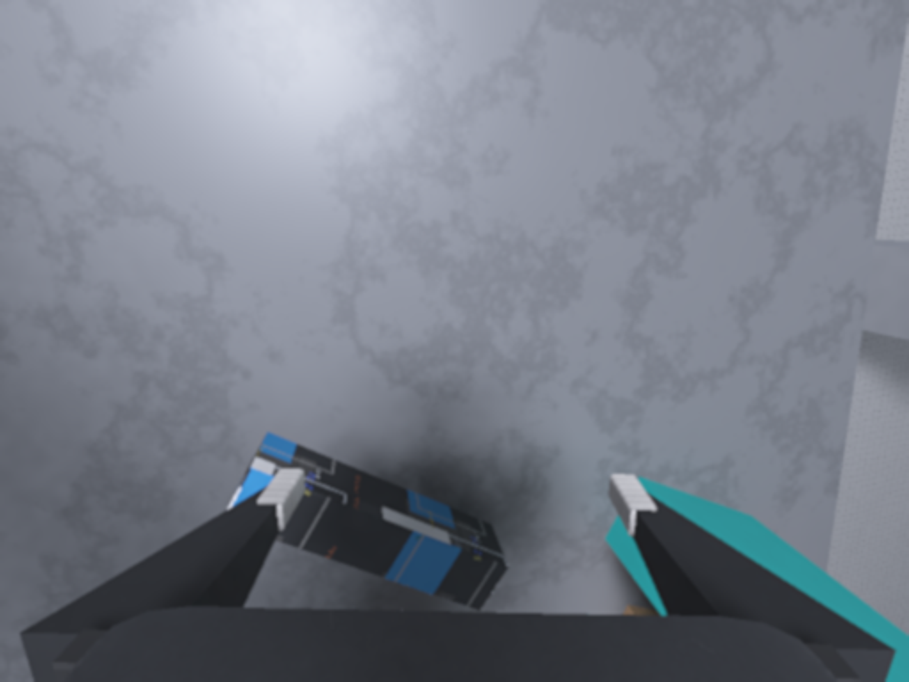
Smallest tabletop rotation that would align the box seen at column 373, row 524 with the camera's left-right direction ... 31°
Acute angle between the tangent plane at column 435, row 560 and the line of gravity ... 90°
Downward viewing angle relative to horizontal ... 72°
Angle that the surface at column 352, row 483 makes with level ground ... 90°
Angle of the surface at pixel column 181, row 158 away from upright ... 90°
